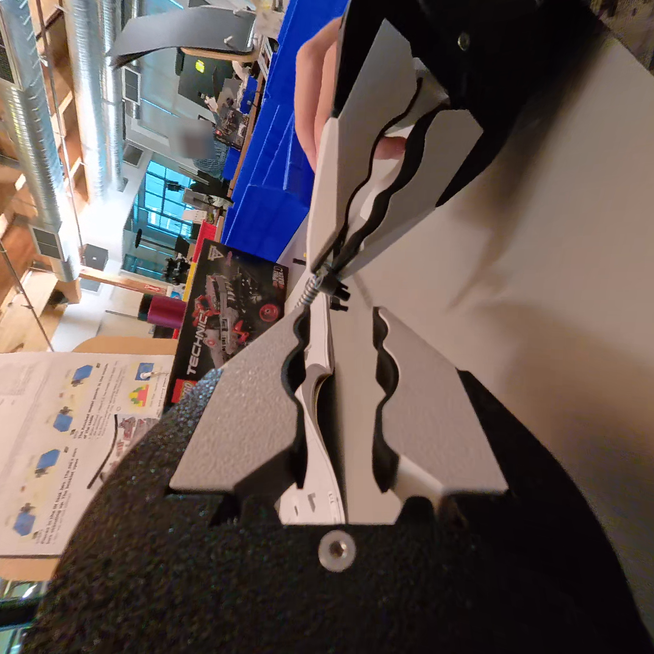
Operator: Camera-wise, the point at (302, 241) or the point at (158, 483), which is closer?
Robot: the point at (158, 483)
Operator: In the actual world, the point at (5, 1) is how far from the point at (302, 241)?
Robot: 406.0 cm
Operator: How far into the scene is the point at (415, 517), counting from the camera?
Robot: 5.5 cm
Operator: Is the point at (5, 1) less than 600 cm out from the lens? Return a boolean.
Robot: true
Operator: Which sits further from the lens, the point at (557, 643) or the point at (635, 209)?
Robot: the point at (635, 209)
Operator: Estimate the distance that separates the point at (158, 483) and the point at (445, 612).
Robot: 5.8 cm
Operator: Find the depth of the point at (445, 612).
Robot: 4.1 cm
